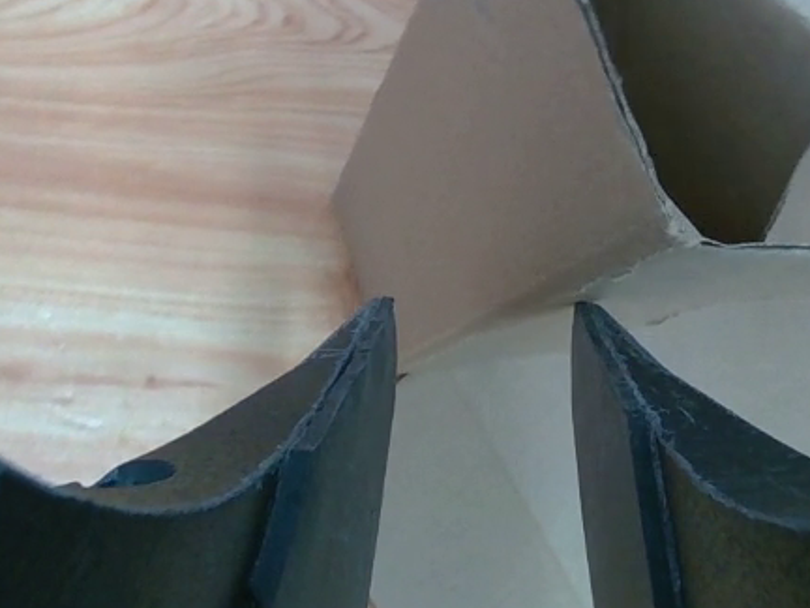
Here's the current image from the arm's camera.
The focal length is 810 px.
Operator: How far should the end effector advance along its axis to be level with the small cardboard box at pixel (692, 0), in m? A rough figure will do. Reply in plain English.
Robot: It's 0.01 m.
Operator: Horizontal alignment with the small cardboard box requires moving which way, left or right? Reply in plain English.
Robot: Looks like right.
